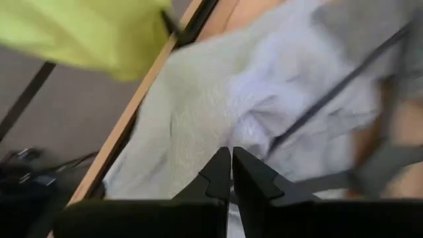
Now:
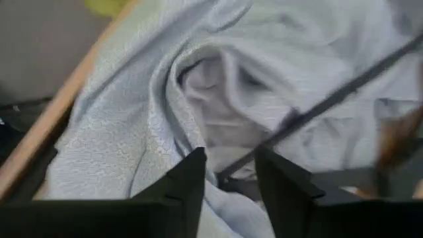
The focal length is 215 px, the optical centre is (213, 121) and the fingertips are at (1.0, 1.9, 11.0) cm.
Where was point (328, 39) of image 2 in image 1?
[288, 80]
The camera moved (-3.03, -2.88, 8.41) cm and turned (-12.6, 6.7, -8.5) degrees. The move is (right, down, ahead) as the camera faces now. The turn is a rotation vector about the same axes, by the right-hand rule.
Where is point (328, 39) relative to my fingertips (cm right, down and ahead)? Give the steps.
Match in image 1: (288, 80)
Lens distortion: small
Without the rotation = (288, 80) rotated by (12.6, -6.7, 8.5) degrees = (273, 41)
Parallax in x = 273 - 328 = -55 px
Pixels from centre = 273 - 213 = 60 px
Depth = (focal length · move right - pixels from centre · move ahead) / parallax = (215 · (-3.03) - 60 · 8.41) / (-55) = (-651.45 - 504.6) / (-55) = -1156.05 / (-55) = 21.0 cm
Right of the camera ≈ 11.4 cm
Down from the camera ≈ -8.2 cm
Offset = (right, down, depth) - fingertips = (11.4, -8.2, 21.0) - (1.0, 1.9, 11.0) = (10.4, -10.1, 10.0) cm
Between the fingers? no
